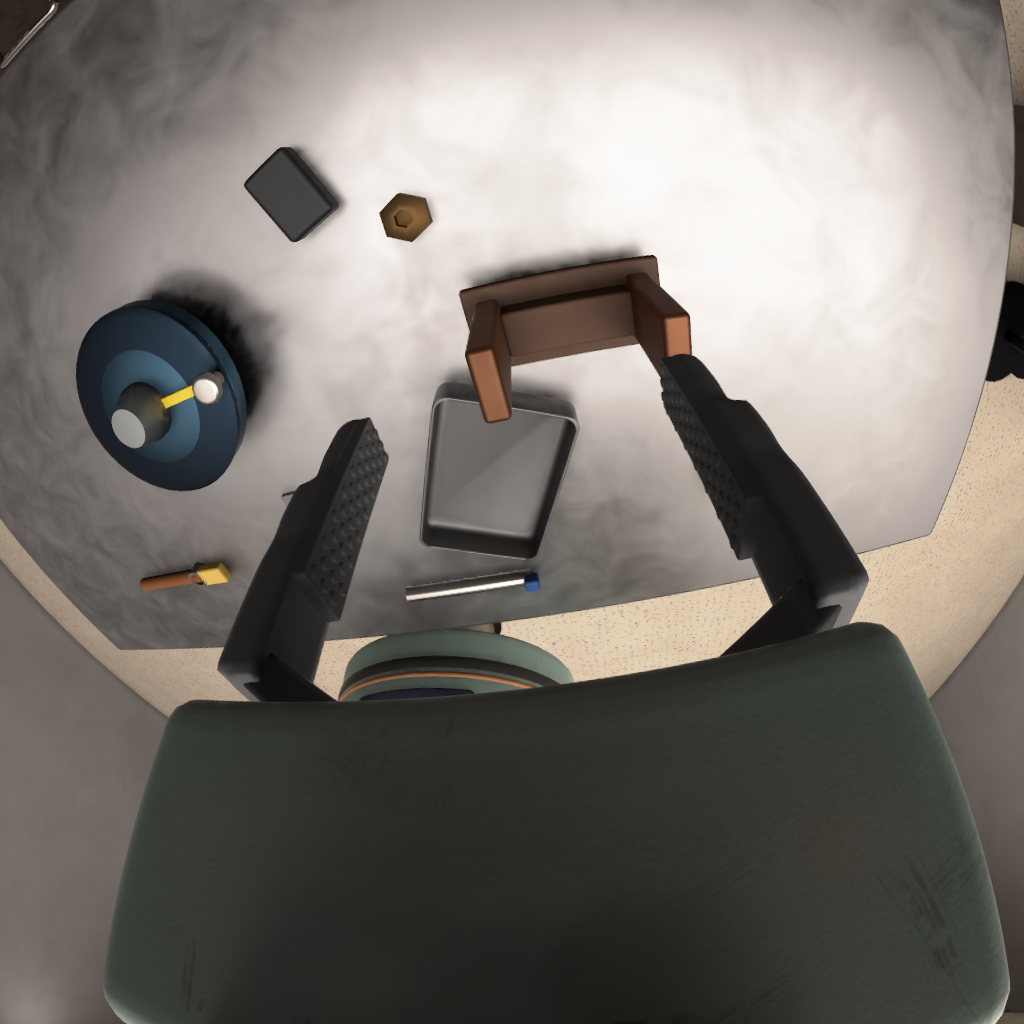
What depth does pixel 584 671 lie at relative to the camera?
2129 millimetres

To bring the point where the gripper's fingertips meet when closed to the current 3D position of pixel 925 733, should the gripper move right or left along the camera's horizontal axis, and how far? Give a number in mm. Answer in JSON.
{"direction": "right", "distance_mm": 34}

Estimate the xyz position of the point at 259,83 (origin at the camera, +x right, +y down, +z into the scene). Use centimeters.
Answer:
(-15.2, -25.8, 18.4)

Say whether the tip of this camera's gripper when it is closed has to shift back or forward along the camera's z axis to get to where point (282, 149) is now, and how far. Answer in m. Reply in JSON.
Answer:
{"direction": "forward", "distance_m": 0.072}

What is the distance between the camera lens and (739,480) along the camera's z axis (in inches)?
3.12

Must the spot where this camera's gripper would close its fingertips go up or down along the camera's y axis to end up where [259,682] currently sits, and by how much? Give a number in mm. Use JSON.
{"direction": "down", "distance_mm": 57}

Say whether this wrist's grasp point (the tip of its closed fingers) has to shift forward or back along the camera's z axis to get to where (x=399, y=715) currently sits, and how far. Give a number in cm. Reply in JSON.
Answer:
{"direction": "back", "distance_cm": 8.9}

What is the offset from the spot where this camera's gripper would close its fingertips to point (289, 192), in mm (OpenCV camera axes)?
(-131, -158, 90)

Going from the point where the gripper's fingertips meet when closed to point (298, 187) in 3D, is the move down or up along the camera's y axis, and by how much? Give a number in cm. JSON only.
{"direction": "up", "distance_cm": 16.0}

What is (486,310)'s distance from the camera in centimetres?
25.0

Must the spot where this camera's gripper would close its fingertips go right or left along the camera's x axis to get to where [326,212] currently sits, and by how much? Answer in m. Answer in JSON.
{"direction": "left", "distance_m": 0.110}

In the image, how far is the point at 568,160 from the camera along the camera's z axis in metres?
0.231

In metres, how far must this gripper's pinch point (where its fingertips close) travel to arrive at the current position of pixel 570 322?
0.155

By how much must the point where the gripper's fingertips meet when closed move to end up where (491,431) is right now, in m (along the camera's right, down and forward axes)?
(-0.016, -0.030, 0.222)

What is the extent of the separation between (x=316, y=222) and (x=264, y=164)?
0.170 feet

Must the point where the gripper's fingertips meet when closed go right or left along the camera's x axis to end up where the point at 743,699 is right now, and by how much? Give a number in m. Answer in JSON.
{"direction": "right", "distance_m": 0.019}

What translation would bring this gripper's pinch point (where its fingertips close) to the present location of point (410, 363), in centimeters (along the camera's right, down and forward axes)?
(-7.1, -7.3, 18.8)

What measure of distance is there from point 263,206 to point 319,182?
3.7 centimetres

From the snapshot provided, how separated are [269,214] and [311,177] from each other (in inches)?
1.34

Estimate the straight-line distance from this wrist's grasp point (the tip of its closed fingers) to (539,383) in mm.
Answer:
209
